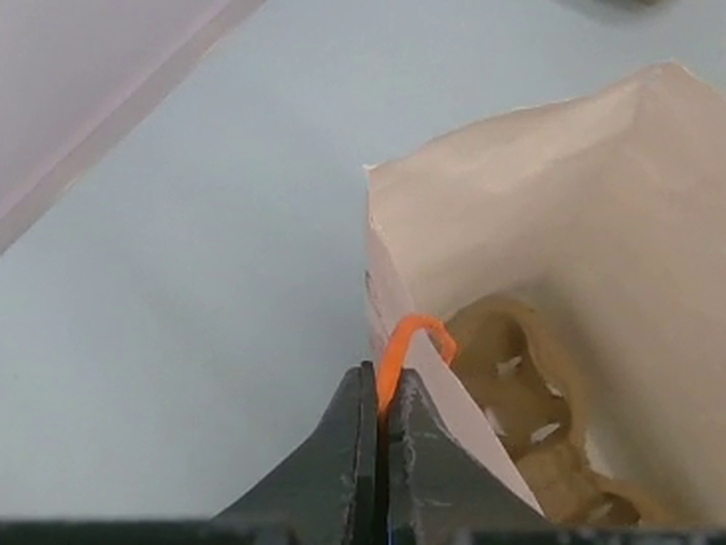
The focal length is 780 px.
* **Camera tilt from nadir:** 21 degrees
